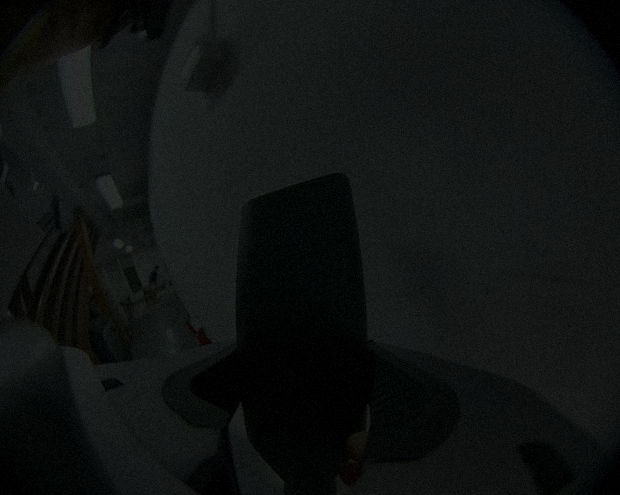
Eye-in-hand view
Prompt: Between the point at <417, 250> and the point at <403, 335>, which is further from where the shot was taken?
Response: The point at <403, 335>

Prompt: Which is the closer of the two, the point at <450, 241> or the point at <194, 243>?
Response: The point at <450, 241>

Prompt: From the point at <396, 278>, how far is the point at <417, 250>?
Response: 1.1 in

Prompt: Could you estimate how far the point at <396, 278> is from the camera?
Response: 4.7 in

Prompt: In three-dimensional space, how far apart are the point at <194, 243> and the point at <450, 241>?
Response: 21.5 in

